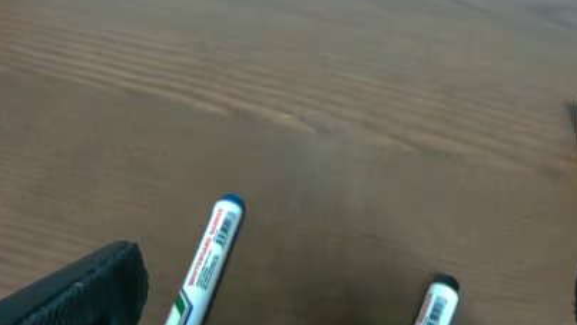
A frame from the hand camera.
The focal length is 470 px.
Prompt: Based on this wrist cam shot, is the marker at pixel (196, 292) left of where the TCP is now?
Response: yes

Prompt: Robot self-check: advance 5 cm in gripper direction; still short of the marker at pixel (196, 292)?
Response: yes

